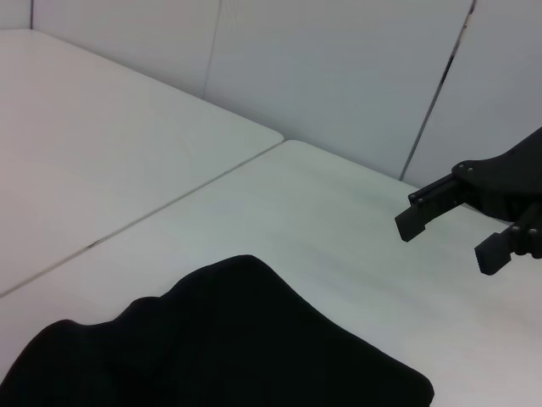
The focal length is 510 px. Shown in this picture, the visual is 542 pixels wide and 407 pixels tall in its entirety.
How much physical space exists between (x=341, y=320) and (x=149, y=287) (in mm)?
181

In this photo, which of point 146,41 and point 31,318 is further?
point 146,41

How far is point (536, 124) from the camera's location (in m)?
0.750

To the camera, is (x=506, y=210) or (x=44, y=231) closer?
(x=506, y=210)

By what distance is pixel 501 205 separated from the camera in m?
0.394

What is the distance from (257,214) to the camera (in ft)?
2.052

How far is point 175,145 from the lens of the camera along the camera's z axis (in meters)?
0.738

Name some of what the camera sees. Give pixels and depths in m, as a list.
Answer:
- shirt (221, 338): 0.415 m

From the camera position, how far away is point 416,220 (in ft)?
1.419

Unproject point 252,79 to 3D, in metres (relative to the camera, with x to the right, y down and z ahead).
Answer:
(-0.022, -0.224, 0.908)

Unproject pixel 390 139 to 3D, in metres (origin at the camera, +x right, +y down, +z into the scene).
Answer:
(0.204, -0.109, 0.844)

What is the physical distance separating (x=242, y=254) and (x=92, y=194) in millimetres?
178

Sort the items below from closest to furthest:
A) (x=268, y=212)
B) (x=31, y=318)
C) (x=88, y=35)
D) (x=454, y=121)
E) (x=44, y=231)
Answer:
(x=31, y=318), (x=44, y=231), (x=268, y=212), (x=454, y=121), (x=88, y=35)

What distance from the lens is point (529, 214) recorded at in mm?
371

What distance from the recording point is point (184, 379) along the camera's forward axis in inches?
14.64

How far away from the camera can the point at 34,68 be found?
0.859m

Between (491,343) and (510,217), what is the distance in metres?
0.181

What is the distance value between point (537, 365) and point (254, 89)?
2.020ft
